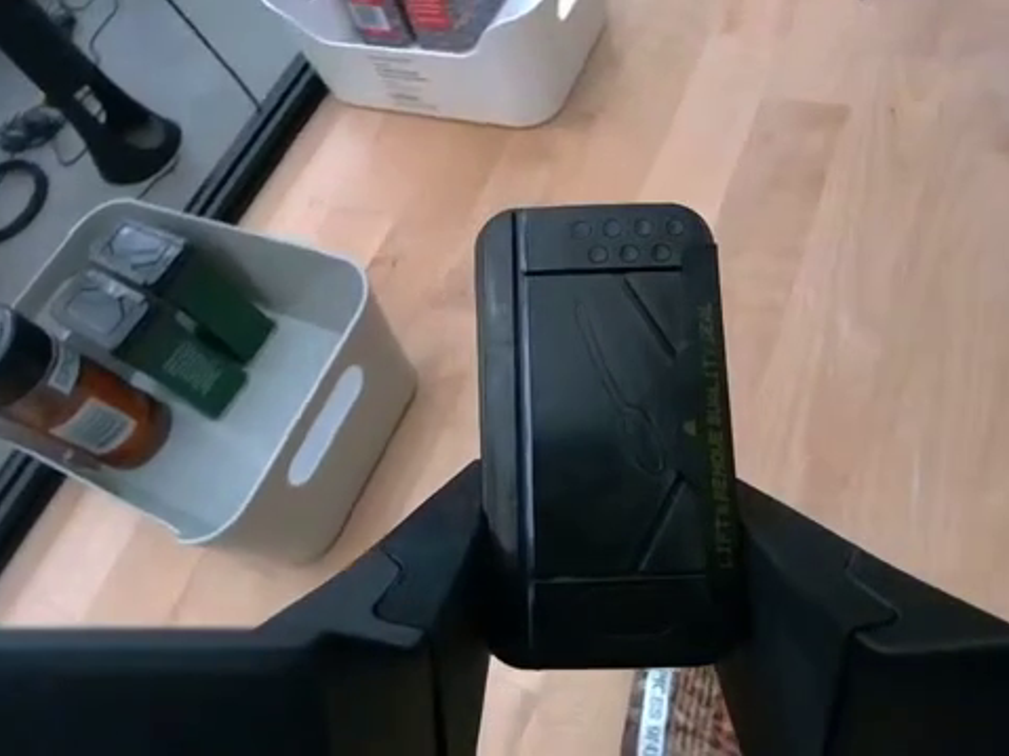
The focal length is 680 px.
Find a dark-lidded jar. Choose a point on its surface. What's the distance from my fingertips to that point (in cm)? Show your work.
Where the fingertips would meet: pixel (589, 503), depth: about 11.0 cm
Dark-lidded jar: pixel (3, 365), depth: about 29.4 cm
Ahead = object depth - fingertip depth = 29.4 - 11.0 = 18.4 cm
Right of the fingertips: about -23.8 cm
Down from the fingertips: about -2.7 cm
Distance = sqrt(ahead^2 + right^2 + down^2) = sqrt(18.4^2 + (-23.8)^2 + (-2.7)^2) = 30.2 cm
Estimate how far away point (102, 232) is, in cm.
35.8
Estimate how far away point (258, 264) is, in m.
0.349
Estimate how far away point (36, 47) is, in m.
1.621
